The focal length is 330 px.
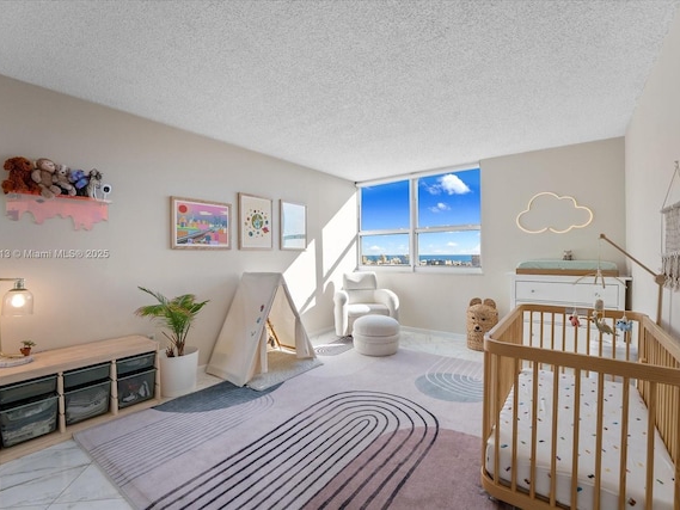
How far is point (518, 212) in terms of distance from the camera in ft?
13.6

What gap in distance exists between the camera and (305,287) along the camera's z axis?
4622 mm

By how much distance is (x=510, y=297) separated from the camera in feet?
13.1

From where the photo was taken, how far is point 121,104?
8.84ft

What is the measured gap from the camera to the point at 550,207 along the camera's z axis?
3.95 m

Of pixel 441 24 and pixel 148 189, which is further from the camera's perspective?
pixel 148 189

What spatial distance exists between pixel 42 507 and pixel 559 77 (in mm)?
3882

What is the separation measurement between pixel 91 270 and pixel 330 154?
2.71 m

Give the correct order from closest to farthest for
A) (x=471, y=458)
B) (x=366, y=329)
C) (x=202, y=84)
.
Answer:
(x=471, y=458) → (x=202, y=84) → (x=366, y=329)

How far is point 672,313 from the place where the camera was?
5.94ft

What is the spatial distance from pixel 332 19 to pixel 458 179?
3435mm

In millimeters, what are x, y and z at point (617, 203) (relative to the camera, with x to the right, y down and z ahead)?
(2971, -549, 3574)

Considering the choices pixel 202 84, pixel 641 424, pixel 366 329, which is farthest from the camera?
pixel 366 329

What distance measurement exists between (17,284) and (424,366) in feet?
11.2

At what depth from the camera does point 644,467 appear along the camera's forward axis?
1.28 meters

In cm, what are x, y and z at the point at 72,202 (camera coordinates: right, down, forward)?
(-206, -40, 254)

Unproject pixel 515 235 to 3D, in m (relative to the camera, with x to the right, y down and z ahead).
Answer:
(2.20, -0.24, 4.17)

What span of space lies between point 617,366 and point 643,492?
0.44 metres

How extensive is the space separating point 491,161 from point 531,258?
1.33 meters

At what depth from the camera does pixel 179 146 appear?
322cm

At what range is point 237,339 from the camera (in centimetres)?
329

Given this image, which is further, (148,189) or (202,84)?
(148,189)

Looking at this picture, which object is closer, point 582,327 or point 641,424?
point 641,424
